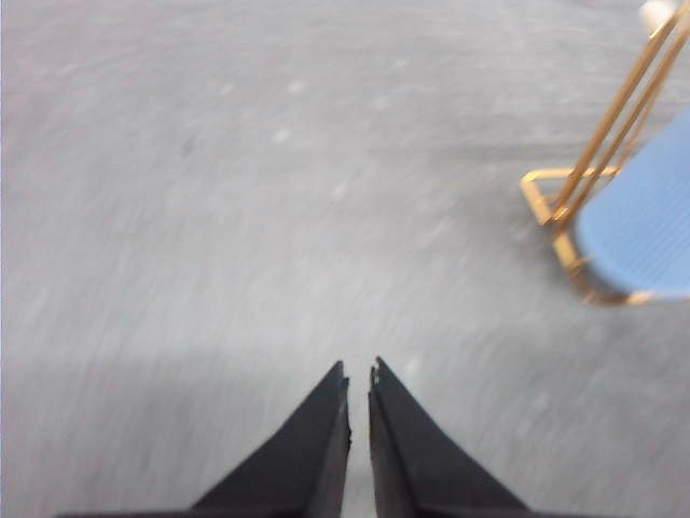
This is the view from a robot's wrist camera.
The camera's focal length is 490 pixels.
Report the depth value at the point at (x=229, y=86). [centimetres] 46 cm
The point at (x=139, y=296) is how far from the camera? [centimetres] 31 cm
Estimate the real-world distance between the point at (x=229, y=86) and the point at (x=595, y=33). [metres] 0.43 m
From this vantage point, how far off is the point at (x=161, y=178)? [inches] 15 in
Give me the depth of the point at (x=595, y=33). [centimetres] 58 cm
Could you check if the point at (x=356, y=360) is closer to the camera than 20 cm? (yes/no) no
